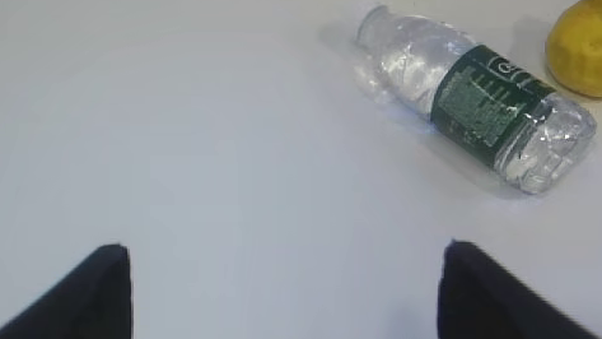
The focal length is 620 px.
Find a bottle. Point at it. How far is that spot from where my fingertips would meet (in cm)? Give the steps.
Where the fingertips would meet: at (284, 288), depth ≈ 12.0 cm
Bottle: at (494, 108), depth ≈ 36.6 cm
Forward = object depth − fingertip depth = 36.6 − 12.0 = 24.6 cm
Right of the fingertips ≈ 12.7 cm
Down from the fingertips ≈ -4.0 cm
Distance = √(forward² + right² + down²) = √(24.6² + 12.7² + (-4.0)²) = 28.0 cm
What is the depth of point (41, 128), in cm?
43.1
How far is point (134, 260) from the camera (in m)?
0.37
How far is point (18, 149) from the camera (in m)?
0.42
